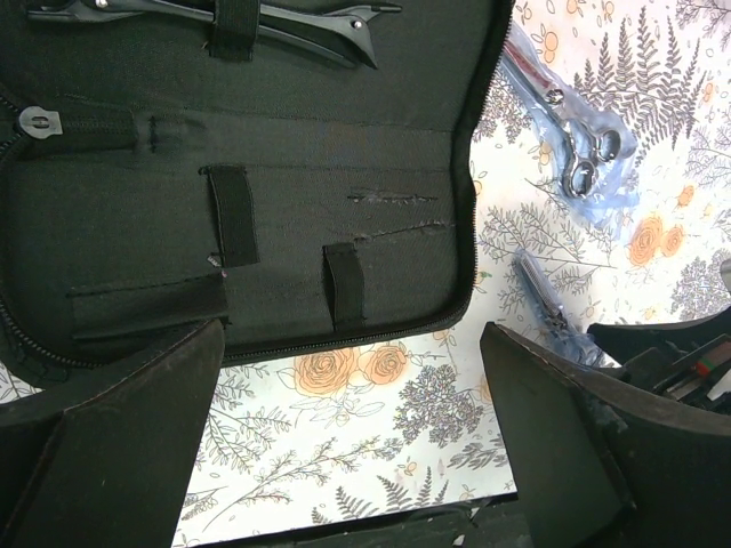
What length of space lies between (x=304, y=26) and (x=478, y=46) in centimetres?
9.1

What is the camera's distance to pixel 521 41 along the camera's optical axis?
0.246m

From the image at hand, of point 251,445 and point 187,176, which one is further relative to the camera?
point 251,445

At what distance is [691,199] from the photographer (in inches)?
14.90

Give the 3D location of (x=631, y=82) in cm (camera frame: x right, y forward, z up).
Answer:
(18.7, 30.2, 13.3)

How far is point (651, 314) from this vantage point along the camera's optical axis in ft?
1.326

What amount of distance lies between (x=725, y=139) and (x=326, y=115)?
0.374m

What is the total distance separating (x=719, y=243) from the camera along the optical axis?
424 millimetres

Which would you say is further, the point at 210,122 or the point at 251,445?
the point at 251,445

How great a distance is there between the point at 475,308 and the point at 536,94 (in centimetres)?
13.6

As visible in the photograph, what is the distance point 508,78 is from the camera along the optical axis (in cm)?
25.2

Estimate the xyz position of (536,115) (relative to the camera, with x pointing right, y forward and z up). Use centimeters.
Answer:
(10.9, 27.0, 9.8)

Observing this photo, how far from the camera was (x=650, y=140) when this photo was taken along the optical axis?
329 mm

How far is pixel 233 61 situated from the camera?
174 mm

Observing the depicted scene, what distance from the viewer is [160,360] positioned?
10.5cm

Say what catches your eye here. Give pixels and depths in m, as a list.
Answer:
- open black pouch [284, 194]: 0.200 m

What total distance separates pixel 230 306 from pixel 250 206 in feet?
0.144

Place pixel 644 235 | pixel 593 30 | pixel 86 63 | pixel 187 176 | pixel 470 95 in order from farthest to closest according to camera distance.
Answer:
pixel 644 235
pixel 593 30
pixel 470 95
pixel 187 176
pixel 86 63
